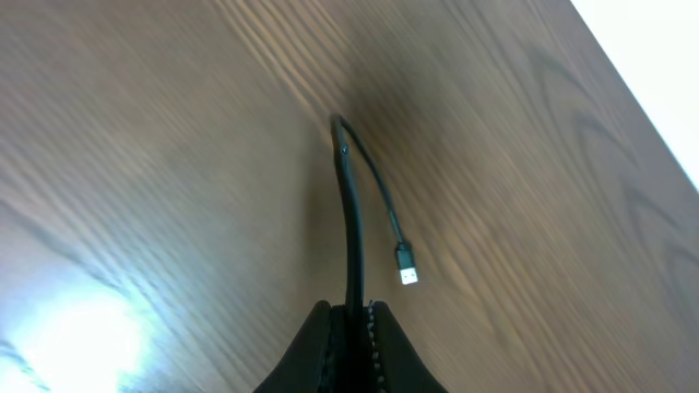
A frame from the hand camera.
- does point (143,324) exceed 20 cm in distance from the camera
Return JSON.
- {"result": true}
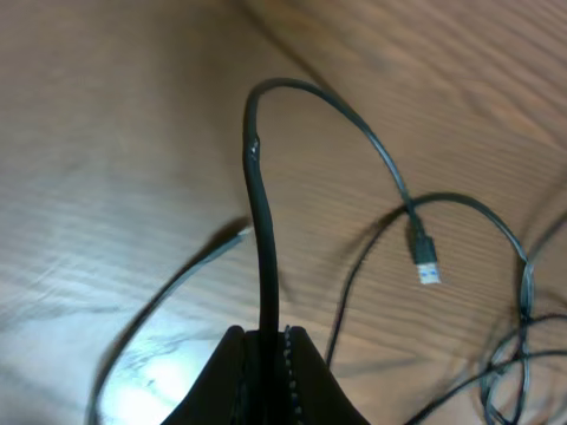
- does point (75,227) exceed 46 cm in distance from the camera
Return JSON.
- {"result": false}
